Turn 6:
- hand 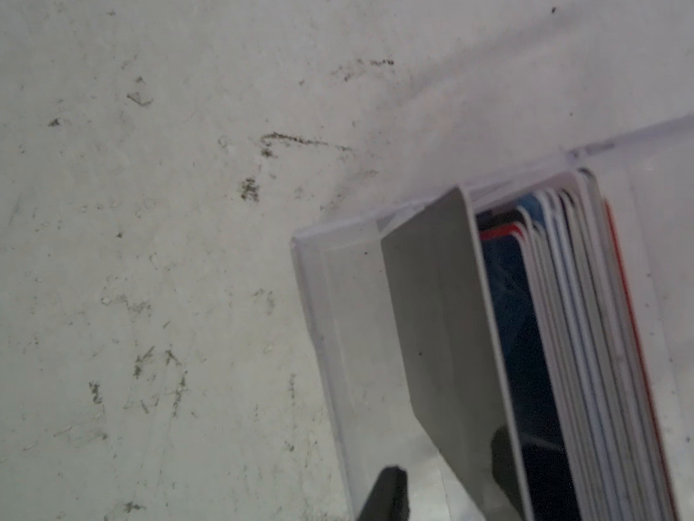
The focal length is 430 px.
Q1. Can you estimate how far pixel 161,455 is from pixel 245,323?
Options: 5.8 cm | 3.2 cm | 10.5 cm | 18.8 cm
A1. 5.8 cm

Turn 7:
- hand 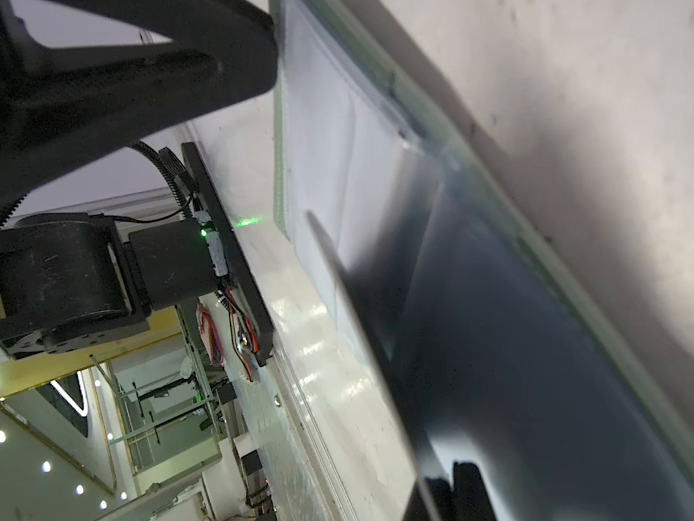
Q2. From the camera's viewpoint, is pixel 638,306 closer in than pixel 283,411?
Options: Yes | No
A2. Yes

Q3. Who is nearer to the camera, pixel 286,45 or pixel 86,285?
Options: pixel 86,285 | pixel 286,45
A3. pixel 286,45

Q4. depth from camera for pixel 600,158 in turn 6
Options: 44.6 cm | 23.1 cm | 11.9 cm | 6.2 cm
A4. 11.9 cm

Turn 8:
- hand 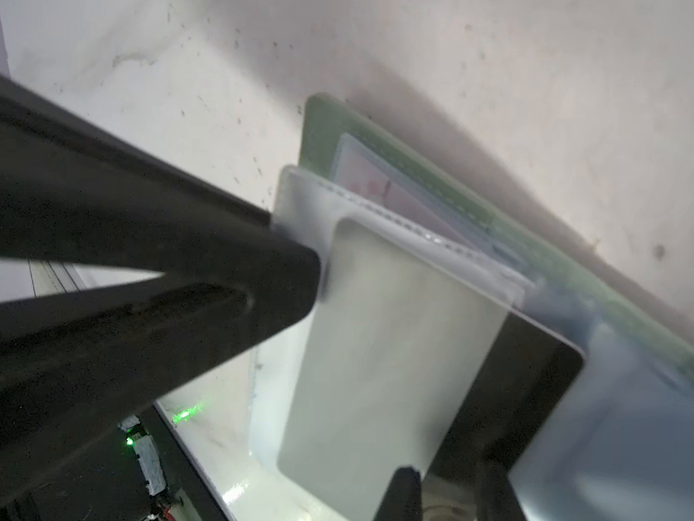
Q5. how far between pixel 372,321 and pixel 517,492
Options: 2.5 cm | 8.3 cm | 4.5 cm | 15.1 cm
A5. 4.5 cm

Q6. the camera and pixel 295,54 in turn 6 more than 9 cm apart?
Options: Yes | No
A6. Yes

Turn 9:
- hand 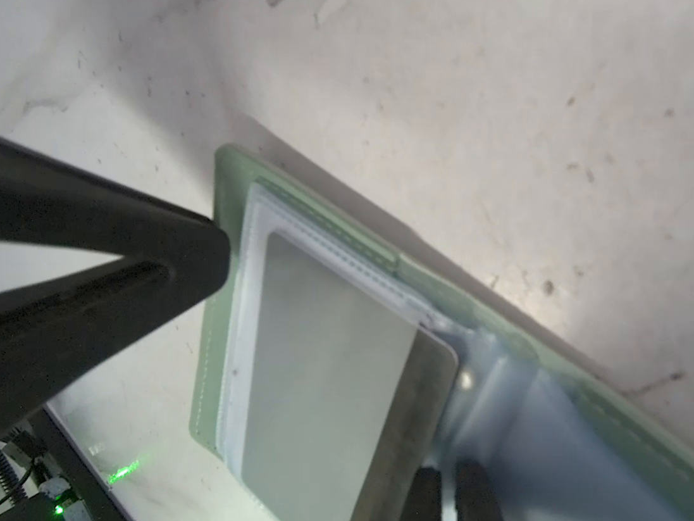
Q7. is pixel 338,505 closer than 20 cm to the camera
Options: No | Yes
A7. Yes

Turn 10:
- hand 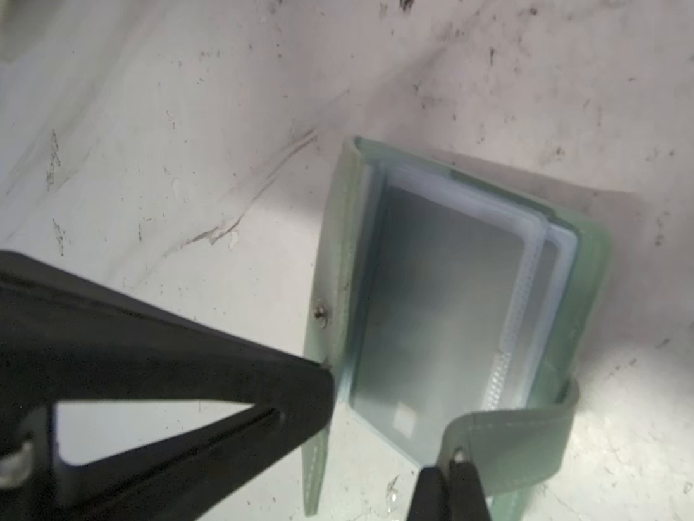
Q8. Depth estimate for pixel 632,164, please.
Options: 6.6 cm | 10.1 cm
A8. 10.1 cm

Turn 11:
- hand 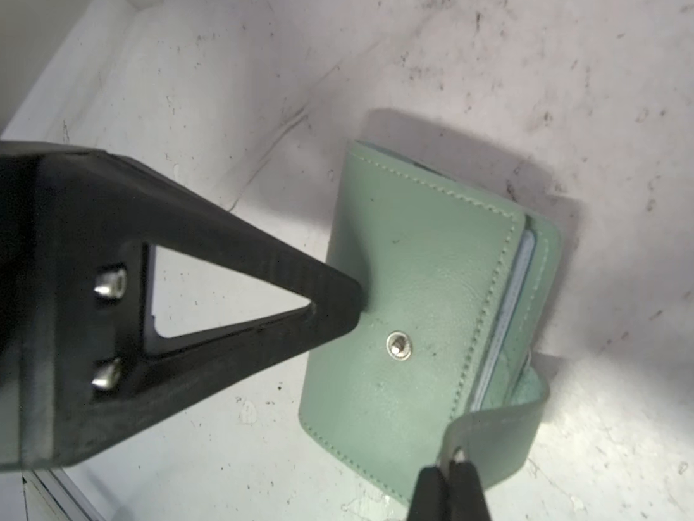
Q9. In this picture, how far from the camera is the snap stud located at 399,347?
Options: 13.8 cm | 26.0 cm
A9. 13.8 cm

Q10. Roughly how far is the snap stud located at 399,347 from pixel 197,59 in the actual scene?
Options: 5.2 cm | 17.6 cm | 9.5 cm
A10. 17.6 cm

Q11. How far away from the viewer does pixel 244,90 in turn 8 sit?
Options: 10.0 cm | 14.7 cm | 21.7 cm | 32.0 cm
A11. 14.7 cm

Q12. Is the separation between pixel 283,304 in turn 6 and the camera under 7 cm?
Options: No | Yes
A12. No

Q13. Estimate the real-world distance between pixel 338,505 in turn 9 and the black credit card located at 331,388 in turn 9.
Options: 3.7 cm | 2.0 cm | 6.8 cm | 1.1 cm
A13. 3.7 cm

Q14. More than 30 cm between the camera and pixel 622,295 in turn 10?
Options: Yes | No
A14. No

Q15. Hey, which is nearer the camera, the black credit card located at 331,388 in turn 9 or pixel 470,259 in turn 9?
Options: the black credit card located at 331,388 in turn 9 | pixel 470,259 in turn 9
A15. pixel 470,259 in turn 9

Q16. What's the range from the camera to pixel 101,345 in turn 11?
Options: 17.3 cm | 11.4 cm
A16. 11.4 cm

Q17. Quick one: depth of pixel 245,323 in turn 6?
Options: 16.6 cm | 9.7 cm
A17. 16.6 cm

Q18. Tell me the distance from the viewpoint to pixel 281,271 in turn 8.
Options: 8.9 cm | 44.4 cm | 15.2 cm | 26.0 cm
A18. 8.9 cm

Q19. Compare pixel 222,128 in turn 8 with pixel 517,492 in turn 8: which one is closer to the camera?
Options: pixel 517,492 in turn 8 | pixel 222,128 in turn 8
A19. pixel 517,492 in turn 8

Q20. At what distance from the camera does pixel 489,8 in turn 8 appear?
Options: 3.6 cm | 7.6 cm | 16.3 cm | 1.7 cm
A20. 7.6 cm

